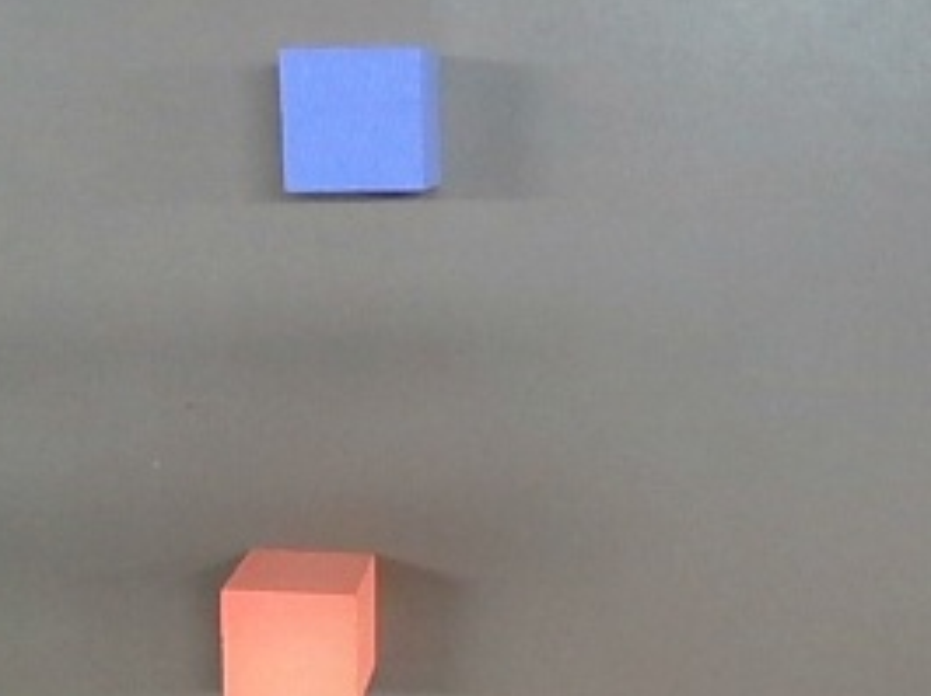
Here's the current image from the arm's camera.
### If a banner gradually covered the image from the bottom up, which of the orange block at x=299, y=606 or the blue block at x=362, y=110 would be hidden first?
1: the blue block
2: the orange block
2

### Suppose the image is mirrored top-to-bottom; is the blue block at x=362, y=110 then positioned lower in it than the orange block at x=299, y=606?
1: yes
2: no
1

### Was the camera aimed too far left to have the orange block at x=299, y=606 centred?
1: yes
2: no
2

